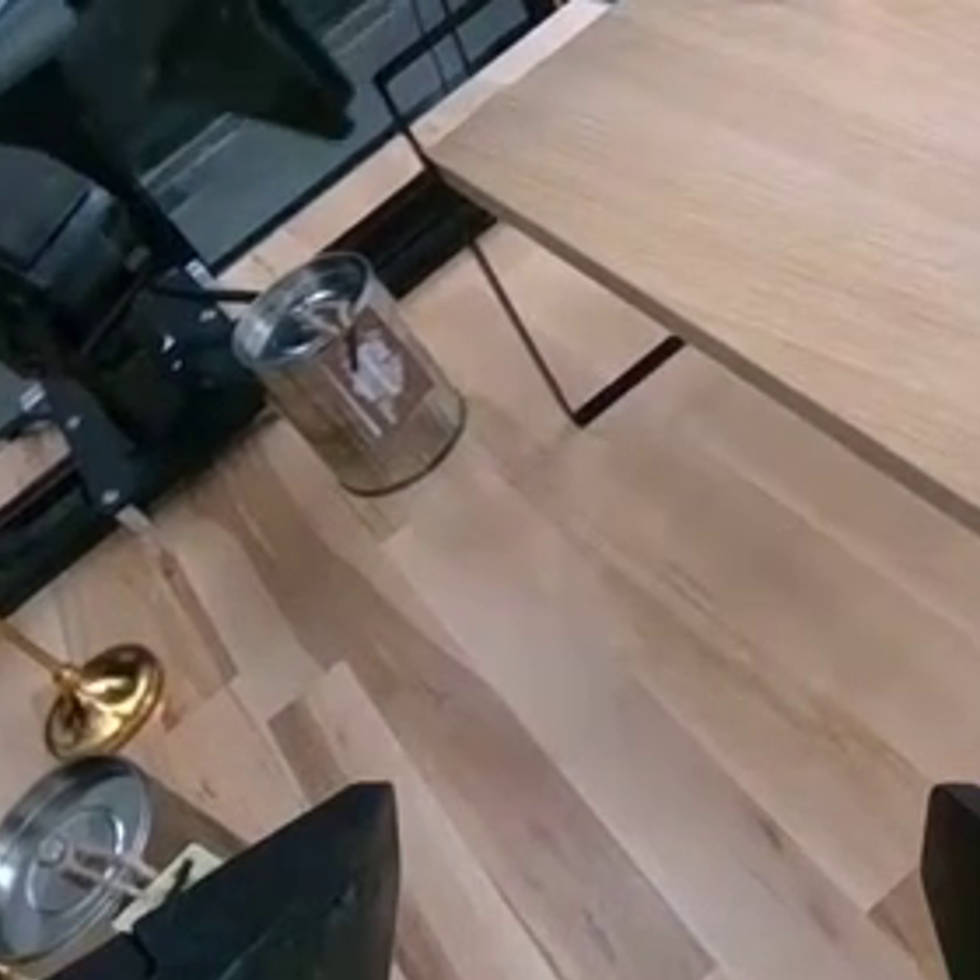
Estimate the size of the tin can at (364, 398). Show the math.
Actual size ≈ 11.1 cm
Opposite edges: (283, 282), (418, 474)
Apparent size = √((418 - 283)² + (474 - 282)²) = 235 px
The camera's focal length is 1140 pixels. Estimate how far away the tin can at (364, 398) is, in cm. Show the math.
Depth = focal length · actual size / apparent size = 1140 · 11.1 / 235 = 53.8 cm
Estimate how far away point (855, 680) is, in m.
0.393
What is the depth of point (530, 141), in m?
0.403
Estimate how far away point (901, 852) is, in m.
0.351
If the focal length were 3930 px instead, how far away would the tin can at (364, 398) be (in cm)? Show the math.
Depth = focal length · actual size / apparent size = 3930 · 11.1 / 235 = 185.6 cm
